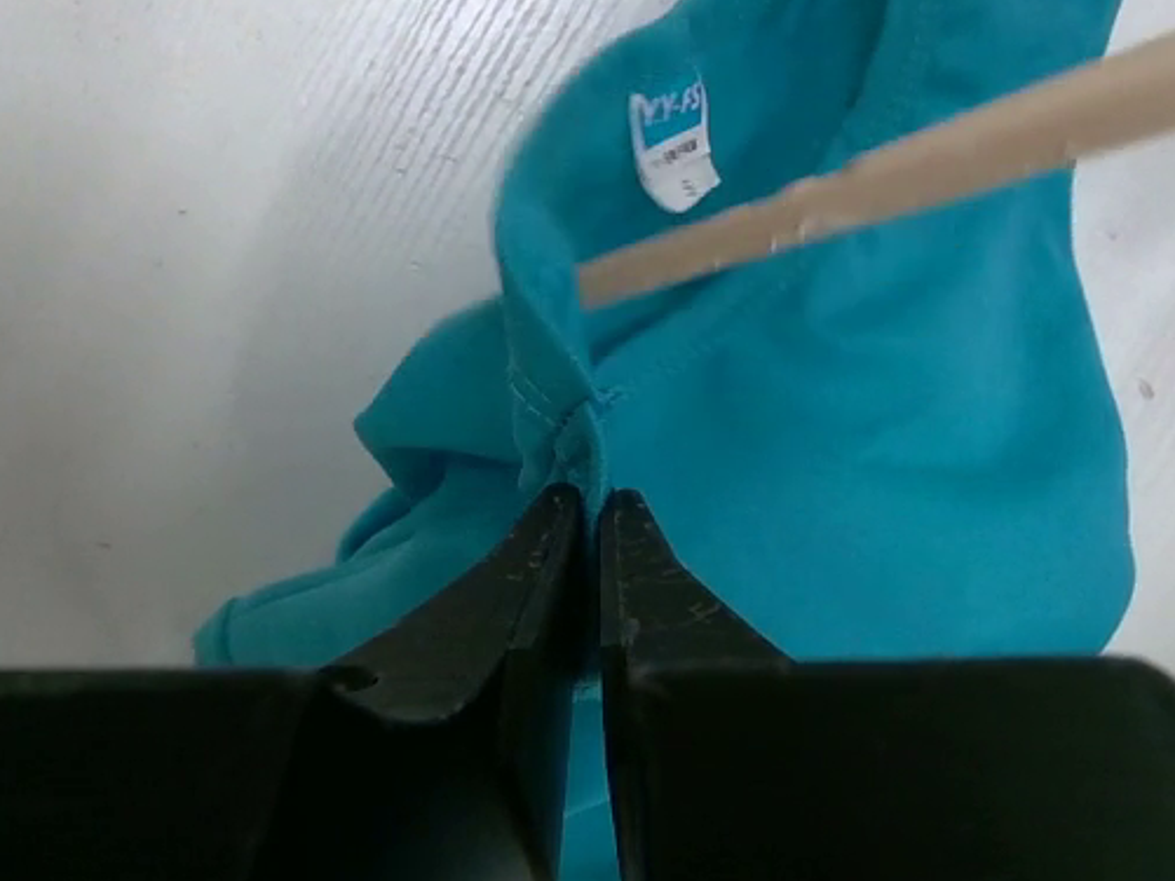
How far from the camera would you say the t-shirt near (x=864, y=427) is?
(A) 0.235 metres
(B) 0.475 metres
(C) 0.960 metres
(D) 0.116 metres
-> (A)
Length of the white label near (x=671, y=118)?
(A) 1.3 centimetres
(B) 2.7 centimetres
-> (B)
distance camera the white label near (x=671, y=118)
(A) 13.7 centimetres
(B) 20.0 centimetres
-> (B)
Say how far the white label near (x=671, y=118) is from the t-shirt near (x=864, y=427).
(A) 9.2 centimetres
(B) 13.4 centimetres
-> (A)
